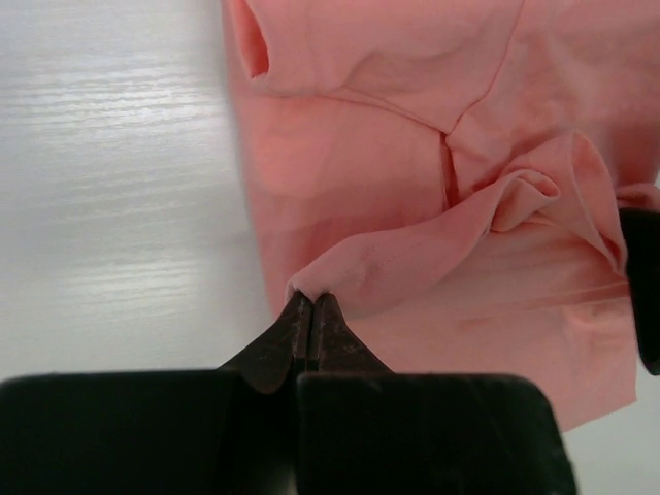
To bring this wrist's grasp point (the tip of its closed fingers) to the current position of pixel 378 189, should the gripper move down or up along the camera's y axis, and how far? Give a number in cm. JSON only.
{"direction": "up", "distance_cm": 4.5}

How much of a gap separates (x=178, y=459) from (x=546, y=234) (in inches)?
7.92

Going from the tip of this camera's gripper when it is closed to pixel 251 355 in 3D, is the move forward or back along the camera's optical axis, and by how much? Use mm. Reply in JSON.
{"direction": "back", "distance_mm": 62}

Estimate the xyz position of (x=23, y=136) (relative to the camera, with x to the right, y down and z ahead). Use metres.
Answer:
(-0.121, -0.046, 0.156)

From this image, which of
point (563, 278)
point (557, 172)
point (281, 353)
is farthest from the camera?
point (563, 278)

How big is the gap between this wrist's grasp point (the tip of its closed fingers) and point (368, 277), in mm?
26

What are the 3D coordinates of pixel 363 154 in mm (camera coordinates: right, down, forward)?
(13, -43, 177)

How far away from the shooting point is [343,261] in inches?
6.31

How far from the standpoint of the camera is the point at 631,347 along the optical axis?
0.732 feet

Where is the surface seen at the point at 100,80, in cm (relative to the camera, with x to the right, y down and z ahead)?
(-9.0, -6.7, 15.4)

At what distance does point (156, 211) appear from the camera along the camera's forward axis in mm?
176

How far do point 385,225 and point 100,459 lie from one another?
6.55 inches

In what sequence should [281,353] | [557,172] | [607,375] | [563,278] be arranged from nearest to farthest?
[281,353], [557,172], [563,278], [607,375]

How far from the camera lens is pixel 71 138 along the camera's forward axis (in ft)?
0.523

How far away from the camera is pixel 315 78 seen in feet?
0.517

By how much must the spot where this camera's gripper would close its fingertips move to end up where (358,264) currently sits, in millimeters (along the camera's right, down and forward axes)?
(16, -12, 13)

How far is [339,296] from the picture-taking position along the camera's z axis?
15.8 centimetres

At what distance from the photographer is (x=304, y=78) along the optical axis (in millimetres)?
157

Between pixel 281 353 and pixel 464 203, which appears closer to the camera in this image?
pixel 281 353

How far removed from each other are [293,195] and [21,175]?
0.360 feet

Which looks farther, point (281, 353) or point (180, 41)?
point (180, 41)

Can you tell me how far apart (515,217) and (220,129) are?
13.6 centimetres

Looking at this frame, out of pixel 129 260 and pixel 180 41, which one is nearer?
pixel 180 41

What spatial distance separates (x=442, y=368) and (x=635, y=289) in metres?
0.096

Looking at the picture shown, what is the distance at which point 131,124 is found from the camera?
0.161 meters

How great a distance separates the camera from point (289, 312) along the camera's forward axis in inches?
4.63

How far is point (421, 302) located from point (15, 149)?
7.33 inches
